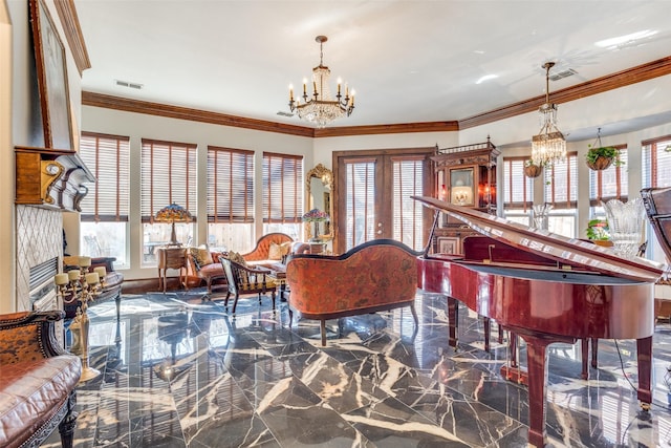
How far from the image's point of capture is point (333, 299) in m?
3.45

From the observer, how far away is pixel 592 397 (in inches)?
92.0

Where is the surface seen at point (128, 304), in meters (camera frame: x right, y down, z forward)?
(-3.08, 1.20, 5.07)

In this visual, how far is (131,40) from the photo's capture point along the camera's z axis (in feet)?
12.7

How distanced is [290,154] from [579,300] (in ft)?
21.2

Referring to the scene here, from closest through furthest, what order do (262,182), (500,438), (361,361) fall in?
1. (500,438)
2. (361,361)
3. (262,182)

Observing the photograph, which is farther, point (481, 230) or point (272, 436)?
point (481, 230)

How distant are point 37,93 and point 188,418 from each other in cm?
267

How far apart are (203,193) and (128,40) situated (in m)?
3.00

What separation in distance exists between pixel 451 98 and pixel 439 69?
1215 millimetres

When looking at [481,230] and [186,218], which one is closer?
[481,230]

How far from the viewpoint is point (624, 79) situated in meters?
4.62

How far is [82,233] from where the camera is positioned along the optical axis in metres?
5.61

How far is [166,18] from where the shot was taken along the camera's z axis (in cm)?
345

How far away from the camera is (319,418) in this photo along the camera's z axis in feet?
6.95

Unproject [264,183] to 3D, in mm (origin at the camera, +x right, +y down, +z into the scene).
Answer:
(-1486, -859, 7168)

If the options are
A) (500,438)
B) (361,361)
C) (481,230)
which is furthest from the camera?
(361,361)

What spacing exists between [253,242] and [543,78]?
572cm

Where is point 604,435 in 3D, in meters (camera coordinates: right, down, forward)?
(1.50, 1.18, 1.91)

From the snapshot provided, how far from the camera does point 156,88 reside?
5.33m

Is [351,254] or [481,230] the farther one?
[351,254]

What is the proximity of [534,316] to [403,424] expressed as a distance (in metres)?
0.99

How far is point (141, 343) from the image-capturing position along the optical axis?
3.43 metres
